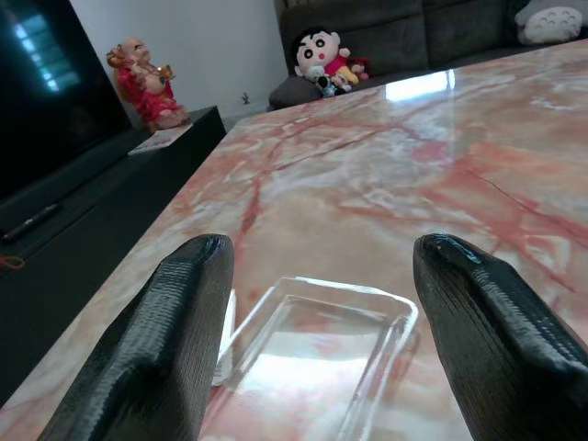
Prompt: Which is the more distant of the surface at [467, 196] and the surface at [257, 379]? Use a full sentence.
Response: Of the surface at [467, 196] and the surface at [257, 379], the camera is farther from the surface at [467, 196].

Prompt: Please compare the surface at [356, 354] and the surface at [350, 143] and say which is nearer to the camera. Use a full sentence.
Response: Of the surface at [350, 143] and the surface at [356, 354], the one nearer the lens is the surface at [356, 354].

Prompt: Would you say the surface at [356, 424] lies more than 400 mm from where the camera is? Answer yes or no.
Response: no

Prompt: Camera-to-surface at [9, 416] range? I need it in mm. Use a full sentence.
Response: The depth of the surface at [9, 416] is 269 mm.

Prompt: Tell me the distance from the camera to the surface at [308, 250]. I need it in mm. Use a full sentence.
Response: Along the camera's viewing axis, the surface at [308, 250] is 347 mm out.

